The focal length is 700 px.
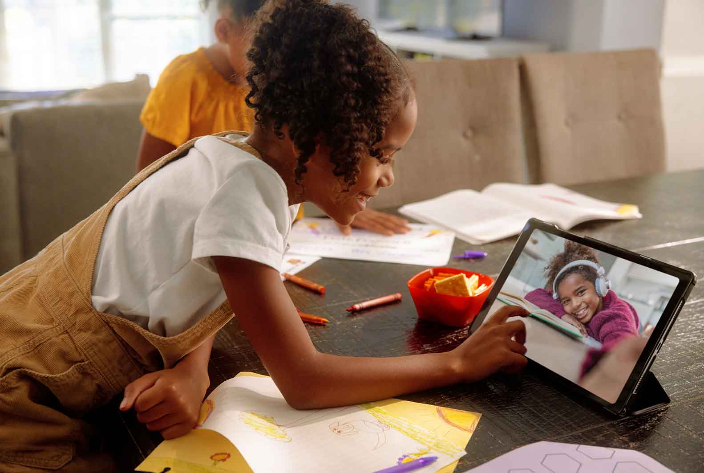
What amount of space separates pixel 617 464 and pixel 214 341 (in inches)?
21.2

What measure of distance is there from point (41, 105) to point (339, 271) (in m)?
1.74

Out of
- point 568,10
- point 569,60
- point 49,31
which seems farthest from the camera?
point 49,31

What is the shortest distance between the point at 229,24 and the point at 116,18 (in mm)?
4665

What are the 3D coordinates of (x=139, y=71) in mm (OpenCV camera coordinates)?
(-1775, -1378, 5855)

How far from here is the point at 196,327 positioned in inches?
32.4

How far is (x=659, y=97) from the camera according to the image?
2.36 meters

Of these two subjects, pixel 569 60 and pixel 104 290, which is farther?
pixel 569 60

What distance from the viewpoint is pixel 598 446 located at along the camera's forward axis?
2.34 feet

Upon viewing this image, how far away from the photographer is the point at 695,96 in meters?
3.10

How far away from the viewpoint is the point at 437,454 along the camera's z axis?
0.70m

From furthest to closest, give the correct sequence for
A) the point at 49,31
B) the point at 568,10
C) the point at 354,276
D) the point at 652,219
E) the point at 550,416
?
the point at 49,31, the point at 568,10, the point at 652,219, the point at 354,276, the point at 550,416

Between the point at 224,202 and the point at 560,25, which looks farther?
the point at 560,25

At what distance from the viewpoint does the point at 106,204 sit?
0.93 metres

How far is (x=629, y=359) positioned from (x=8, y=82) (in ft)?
18.7

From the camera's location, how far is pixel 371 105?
813 mm

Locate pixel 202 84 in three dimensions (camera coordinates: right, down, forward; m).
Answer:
(-0.34, -0.35, 1.61)

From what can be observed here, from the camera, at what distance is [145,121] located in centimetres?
162

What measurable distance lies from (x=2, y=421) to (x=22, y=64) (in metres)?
5.39

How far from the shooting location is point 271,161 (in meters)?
0.89

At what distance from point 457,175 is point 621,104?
25.5 inches

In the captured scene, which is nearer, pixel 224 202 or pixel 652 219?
pixel 224 202

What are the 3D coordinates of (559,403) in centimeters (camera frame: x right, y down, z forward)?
(24, 19, 80)
